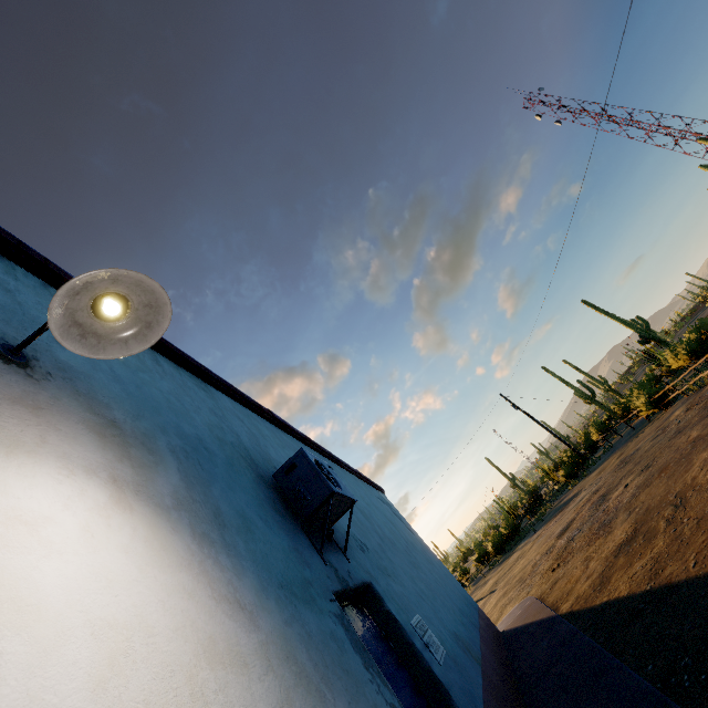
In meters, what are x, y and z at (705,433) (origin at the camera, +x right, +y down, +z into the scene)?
(8.39, 1.89, 8.45)

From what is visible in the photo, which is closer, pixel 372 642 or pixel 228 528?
pixel 228 528

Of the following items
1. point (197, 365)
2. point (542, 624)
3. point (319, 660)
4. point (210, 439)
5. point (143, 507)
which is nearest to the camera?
point (143, 507)

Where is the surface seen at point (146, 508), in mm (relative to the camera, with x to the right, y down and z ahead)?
(-956, 711, 1631)

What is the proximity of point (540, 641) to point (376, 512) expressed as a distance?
371cm

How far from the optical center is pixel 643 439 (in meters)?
17.4

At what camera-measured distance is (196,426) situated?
9.43 feet

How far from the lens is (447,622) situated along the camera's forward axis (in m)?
5.07

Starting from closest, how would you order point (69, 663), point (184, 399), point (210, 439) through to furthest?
1. point (69, 663)
2. point (210, 439)
3. point (184, 399)

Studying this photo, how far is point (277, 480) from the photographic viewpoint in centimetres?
333

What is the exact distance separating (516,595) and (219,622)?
1400 centimetres

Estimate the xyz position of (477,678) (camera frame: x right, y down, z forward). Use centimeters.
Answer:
(143, 375, 409)

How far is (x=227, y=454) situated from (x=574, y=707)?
488 centimetres

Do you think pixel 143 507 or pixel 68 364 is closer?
pixel 143 507

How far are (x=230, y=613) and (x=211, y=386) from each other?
2.99 metres

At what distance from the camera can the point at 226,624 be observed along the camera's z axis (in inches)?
58.7

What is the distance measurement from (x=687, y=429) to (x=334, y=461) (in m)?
10.5

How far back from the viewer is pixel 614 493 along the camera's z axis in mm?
11383

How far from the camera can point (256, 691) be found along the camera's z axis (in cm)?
135

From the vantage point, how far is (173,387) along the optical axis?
311 cm

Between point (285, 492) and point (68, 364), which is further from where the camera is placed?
point (285, 492)

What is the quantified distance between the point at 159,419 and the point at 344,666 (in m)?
1.88

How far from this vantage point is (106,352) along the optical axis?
64.9 inches
